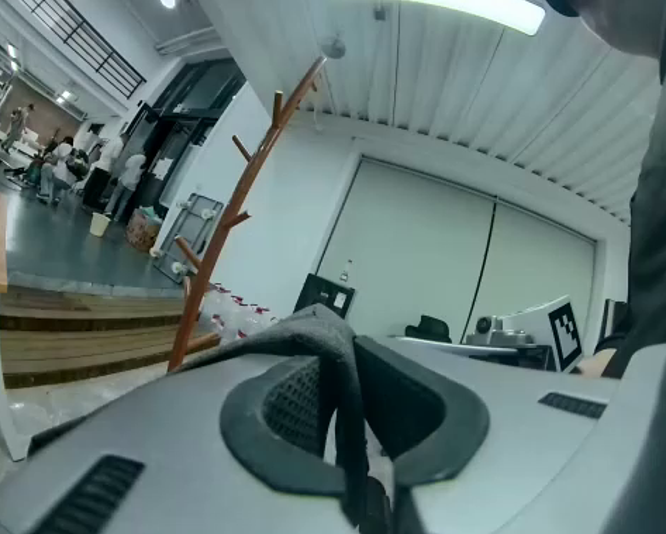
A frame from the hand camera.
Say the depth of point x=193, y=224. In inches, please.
About 95.7 inches.
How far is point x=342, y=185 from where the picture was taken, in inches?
Roughly 89.5 inches.
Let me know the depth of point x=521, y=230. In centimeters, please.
201.9 centimeters or so.
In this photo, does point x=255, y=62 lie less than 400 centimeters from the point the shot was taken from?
yes
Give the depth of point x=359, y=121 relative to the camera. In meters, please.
2.153 meters, roughly.
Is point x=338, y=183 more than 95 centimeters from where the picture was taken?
yes
